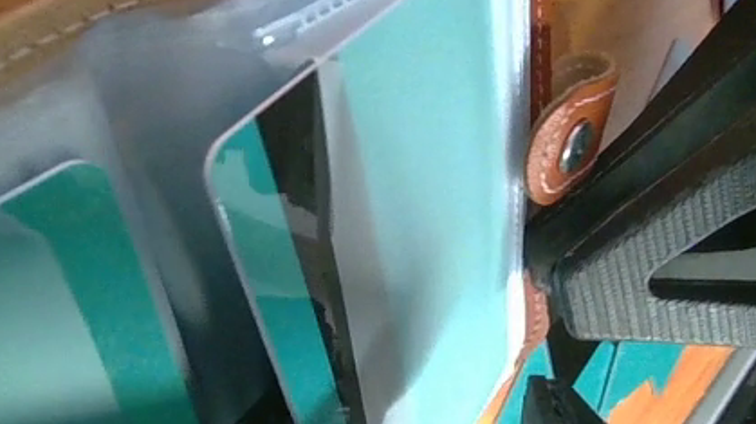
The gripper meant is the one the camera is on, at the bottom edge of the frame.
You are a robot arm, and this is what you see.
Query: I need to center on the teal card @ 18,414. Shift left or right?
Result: I'd say left.
